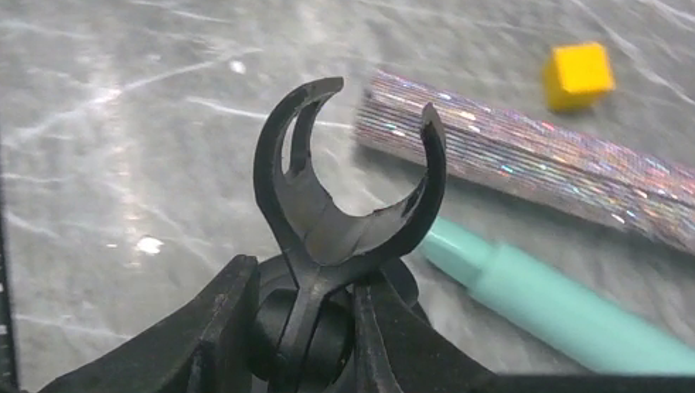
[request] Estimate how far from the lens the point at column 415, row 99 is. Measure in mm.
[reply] 297 mm
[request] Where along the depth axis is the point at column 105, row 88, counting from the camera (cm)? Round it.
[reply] 33 cm
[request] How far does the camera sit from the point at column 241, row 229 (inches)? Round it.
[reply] 12 in
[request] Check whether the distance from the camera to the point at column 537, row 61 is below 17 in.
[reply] Yes
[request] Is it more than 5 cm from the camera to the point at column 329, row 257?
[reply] Yes
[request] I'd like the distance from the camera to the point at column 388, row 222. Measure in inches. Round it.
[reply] 6 in
